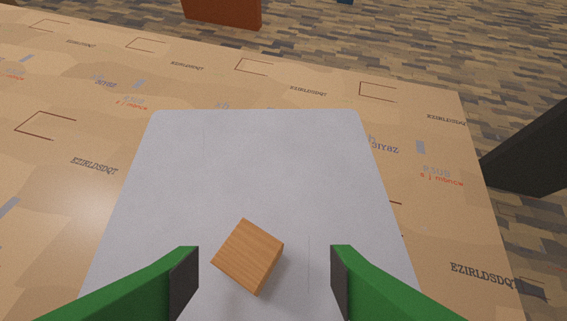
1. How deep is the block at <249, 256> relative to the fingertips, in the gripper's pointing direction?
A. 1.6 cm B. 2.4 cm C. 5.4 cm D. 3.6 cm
D.
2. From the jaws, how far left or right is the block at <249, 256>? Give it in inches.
0.5 in left.
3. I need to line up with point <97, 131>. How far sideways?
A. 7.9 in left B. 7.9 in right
A.
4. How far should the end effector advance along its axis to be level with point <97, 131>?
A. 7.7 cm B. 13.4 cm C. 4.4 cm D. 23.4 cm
B.
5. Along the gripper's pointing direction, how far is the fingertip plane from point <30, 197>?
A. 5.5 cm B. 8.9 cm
B.
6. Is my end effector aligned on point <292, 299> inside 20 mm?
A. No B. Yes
A.
